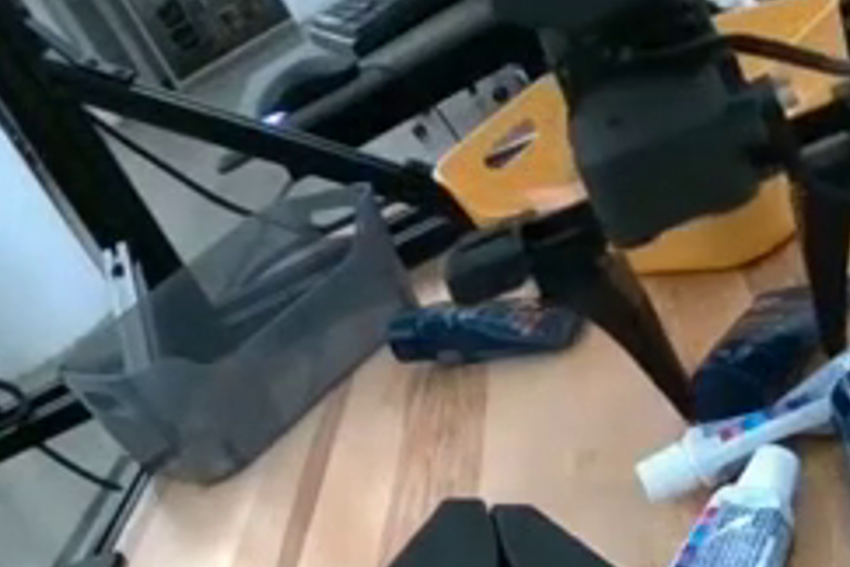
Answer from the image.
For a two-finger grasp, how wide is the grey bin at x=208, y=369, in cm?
19.9 cm
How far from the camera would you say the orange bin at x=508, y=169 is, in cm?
67.3 cm
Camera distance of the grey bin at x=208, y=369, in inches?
24.8 in
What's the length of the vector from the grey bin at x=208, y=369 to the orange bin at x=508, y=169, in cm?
21.2 cm
